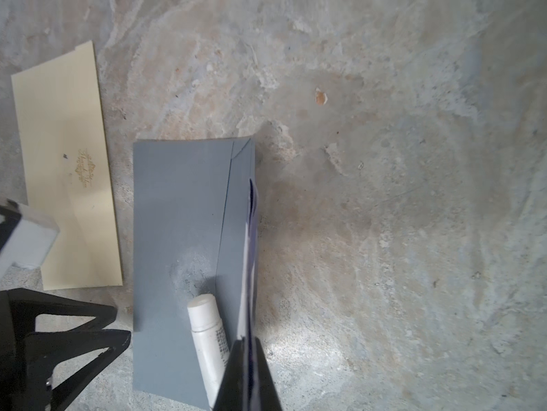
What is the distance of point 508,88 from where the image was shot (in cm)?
16.4

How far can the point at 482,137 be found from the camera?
0.542ft

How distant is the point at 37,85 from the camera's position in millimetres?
216

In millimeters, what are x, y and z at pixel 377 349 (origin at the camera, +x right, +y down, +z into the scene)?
(73, 96, 170)

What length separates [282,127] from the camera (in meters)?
0.183

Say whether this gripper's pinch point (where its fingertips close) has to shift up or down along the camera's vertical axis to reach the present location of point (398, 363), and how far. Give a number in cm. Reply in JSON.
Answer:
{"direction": "down", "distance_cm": 4.7}

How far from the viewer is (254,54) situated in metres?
0.186

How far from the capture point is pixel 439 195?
0.168 m

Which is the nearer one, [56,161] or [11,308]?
[11,308]

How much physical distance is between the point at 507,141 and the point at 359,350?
0.154 m

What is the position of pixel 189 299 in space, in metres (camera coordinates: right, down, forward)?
(-0.074, 0.077, 0.187)

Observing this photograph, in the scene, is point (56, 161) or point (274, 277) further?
point (56, 161)

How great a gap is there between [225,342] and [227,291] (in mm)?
37

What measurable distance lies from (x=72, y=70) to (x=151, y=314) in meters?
0.237

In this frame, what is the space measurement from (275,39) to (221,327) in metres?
0.214

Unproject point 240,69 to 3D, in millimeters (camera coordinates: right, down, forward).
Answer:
(-28, -100, 188)

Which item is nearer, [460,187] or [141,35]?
[460,187]

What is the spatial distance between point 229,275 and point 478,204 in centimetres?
17.4

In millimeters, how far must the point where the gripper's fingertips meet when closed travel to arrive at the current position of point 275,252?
96

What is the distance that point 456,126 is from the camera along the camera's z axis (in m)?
0.167

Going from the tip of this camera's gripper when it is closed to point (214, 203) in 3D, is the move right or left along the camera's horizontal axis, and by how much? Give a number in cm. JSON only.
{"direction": "left", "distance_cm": 3.6}

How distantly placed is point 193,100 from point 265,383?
7.70 inches

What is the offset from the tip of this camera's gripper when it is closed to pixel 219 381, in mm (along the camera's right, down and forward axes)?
(-27, 69, 75)

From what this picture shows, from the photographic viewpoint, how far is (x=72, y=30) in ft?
0.700

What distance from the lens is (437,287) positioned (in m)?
0.167
